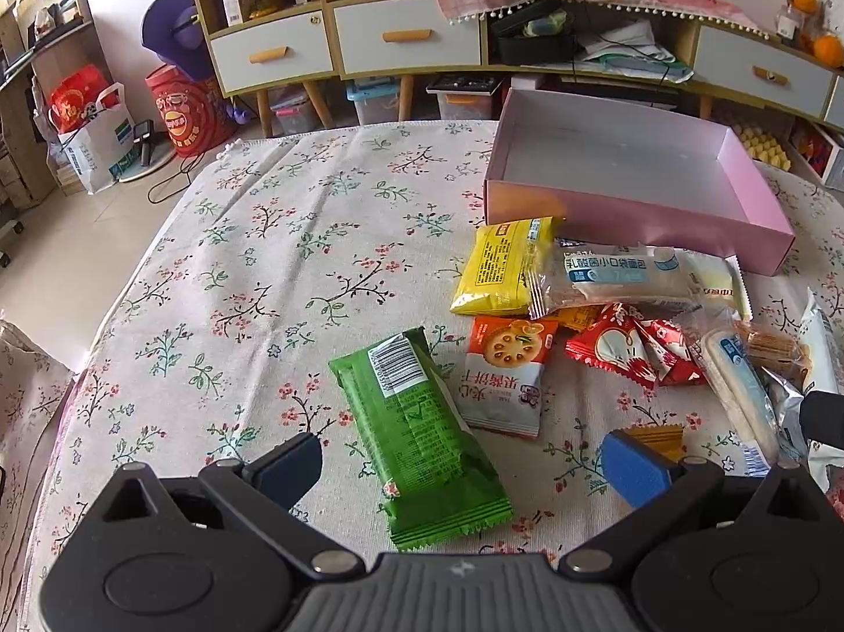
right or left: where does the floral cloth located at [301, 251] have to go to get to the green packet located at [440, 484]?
right
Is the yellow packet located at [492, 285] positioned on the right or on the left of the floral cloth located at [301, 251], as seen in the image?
right
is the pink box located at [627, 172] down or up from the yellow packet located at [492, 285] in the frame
up
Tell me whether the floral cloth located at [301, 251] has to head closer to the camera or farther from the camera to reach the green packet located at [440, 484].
closer
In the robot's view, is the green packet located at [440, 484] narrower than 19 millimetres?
Nope
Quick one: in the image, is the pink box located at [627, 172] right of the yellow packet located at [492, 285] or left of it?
right
